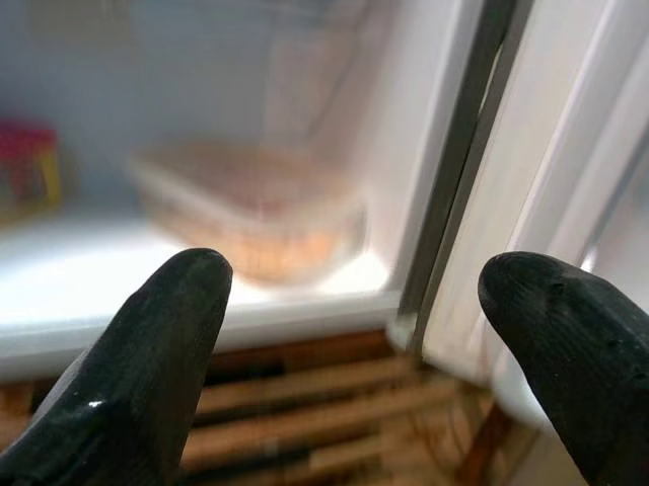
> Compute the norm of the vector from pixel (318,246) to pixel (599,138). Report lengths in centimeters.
Roughly 21.5 cm
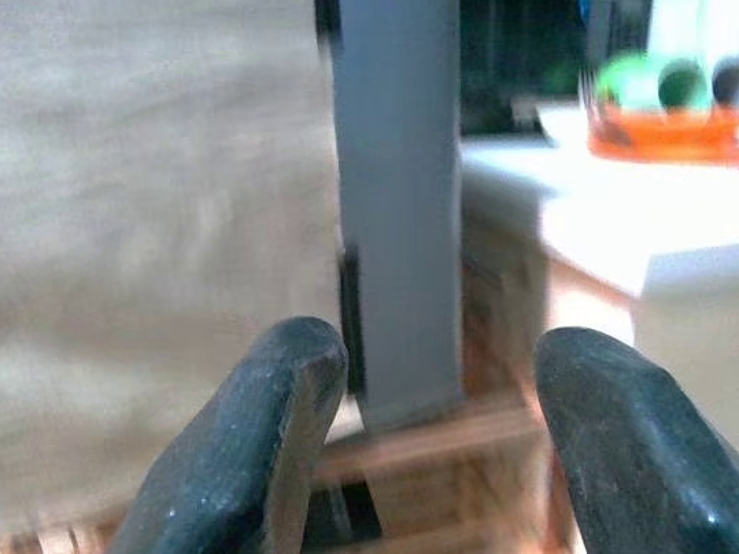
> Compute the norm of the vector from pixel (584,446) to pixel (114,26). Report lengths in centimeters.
Roughly 28.3 cm
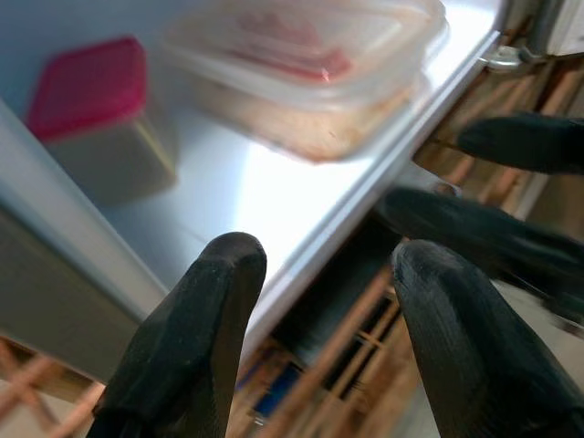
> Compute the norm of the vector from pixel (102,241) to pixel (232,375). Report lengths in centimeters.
Roughly 5.4 cm
